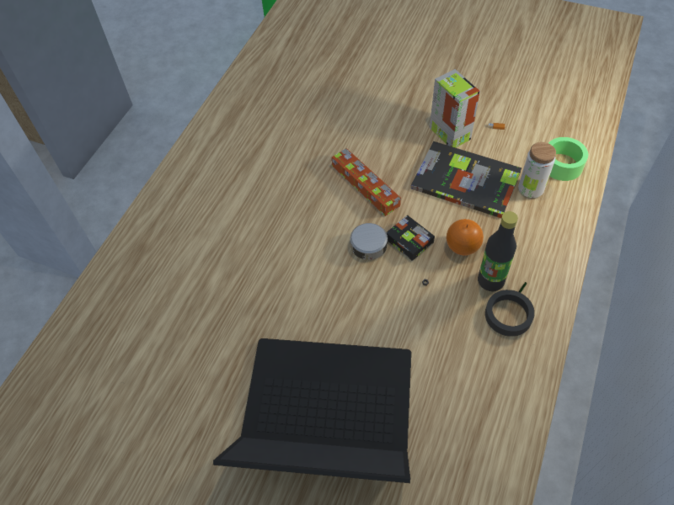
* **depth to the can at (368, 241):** 1.50 meters
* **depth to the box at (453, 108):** 1.59 meters
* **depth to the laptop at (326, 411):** 1.30 meters
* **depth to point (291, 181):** 1.65 meters
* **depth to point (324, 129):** 1.74 meters
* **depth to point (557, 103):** 1.77 meters
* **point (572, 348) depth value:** 2.29 meters
